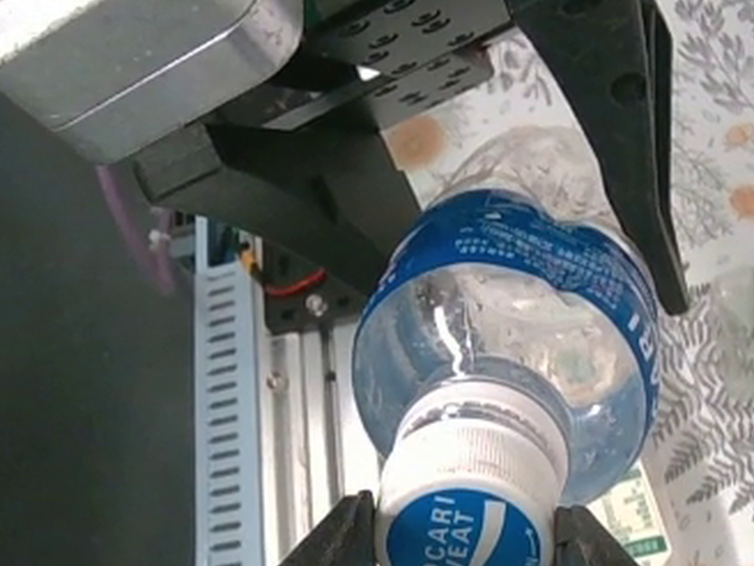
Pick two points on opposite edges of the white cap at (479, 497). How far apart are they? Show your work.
True size ≈ 2.7 cm
Edges: (383, 482), (555, 510)
Apparent size = √((555 − 383)² + (510 − 482)²) = 174 px
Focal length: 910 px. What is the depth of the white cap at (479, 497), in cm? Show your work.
Distance from the camera = focal length × true size / apparent size = 910 × 2.7 / 174 = 14.1 cm
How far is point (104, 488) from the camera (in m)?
0.537
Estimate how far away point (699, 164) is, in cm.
52.2
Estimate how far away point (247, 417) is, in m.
0.531
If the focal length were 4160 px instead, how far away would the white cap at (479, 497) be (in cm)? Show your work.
Distance from the camera = focal length × true size / apparent size = 4160 × 2.7 / 174 = 64.6 cm
